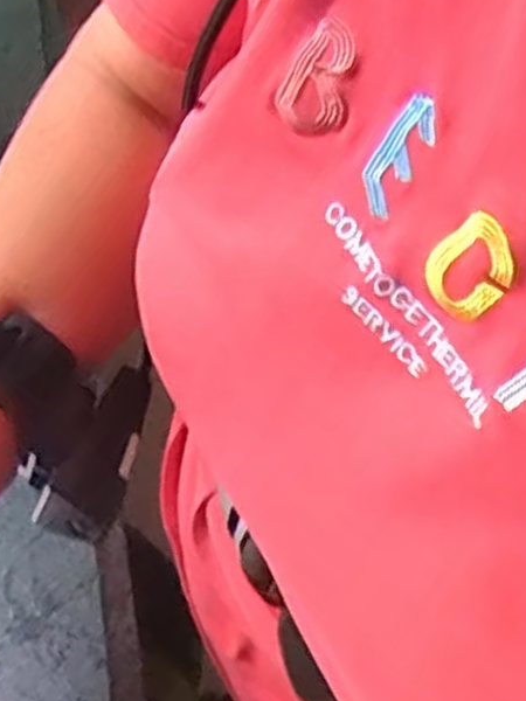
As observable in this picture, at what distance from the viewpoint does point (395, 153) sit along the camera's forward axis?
21.5cm

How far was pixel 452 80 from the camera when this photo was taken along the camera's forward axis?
19.8 centimetres

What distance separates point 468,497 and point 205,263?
11.3cm

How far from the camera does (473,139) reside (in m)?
0.196

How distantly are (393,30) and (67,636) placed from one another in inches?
14.18

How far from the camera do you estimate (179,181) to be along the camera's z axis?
0.279 metres

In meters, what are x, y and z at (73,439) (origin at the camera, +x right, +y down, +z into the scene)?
(-0.075, 0.035, 0.357)

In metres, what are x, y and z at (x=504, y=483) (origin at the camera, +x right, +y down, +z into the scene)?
(0.054, 0.029, 0.208)

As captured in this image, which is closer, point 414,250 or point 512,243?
point 512,243

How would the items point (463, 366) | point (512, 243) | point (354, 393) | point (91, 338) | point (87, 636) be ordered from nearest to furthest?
point (512, 243), point (463, 366), point (354, 393), point (91, 338), point (87, 636)

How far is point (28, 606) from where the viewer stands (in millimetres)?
470

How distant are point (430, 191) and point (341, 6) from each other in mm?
50

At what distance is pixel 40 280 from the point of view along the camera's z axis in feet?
1.115

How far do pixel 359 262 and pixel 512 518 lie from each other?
0.071 metres

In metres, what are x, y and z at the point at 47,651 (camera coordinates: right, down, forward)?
(-0.108, 0.150, 0.459)

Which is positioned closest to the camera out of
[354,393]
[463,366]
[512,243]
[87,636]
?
[512,243]

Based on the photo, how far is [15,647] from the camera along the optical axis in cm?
45.8

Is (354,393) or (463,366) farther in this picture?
(354,393)

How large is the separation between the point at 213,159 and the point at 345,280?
0.057 m

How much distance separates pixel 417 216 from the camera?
214 millimetres

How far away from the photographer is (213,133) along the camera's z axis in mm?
256

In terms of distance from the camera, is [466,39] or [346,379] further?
[346,379]

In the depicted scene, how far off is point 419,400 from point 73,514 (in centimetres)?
17.7
